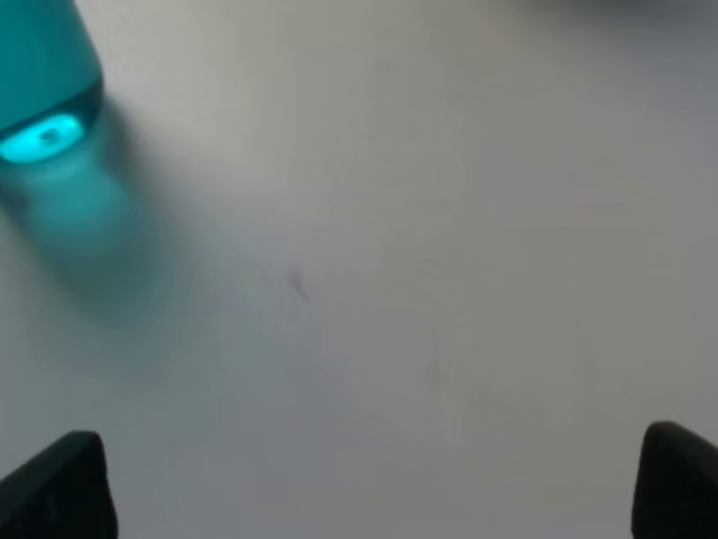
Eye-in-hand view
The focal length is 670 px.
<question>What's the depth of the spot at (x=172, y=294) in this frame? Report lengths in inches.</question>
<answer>It's roughly 9.1 inches from the lens.</answer>
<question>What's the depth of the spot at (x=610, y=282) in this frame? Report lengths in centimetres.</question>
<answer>Roughly 23.2 centimetres from the viewpoint.</answer>
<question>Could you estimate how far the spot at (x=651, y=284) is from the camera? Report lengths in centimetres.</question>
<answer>It's about 23.1 centimetres away.</answer>
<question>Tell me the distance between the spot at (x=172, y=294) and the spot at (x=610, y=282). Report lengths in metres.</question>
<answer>Around 0.149 metres, point to point.</answer>
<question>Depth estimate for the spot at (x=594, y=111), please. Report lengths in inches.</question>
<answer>I'd say 10.6 inches.</answer>
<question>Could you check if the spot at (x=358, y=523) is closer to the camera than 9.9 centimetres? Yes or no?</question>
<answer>no</answer>
